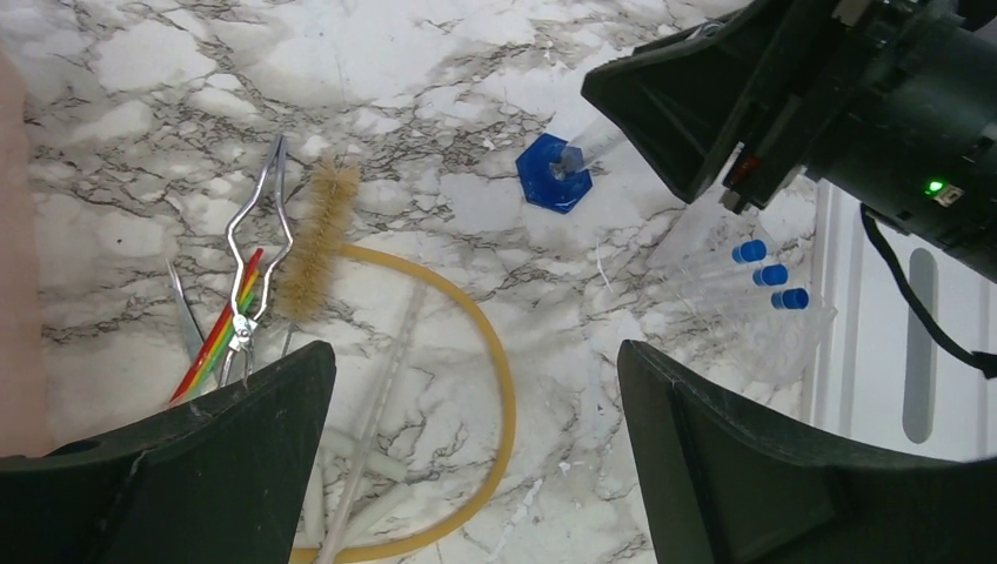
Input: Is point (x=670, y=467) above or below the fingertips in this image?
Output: below
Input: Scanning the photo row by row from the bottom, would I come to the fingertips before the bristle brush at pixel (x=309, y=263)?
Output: yes
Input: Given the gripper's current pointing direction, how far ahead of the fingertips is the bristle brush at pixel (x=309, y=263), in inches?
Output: 4.3 inches
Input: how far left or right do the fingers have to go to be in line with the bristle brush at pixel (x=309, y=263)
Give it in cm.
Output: 9.7 centimeters to the left
